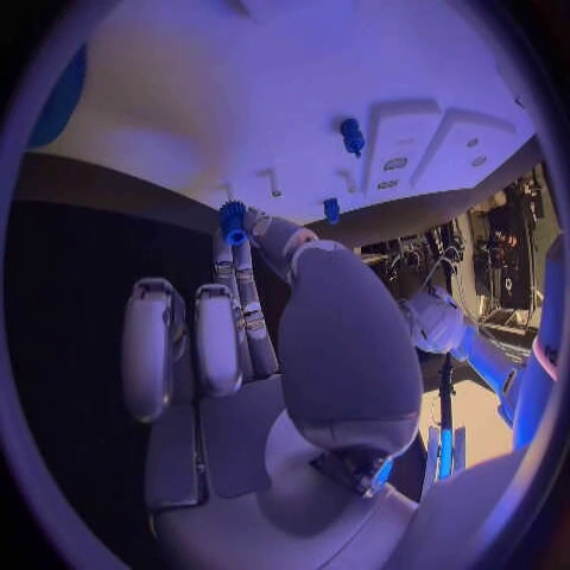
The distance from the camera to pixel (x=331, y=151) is eleven centimetres.
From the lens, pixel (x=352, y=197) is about nineteen centimetres away.
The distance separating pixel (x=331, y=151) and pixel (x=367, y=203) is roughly fourteen centimetres.
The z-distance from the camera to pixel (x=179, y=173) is ten centimetres.
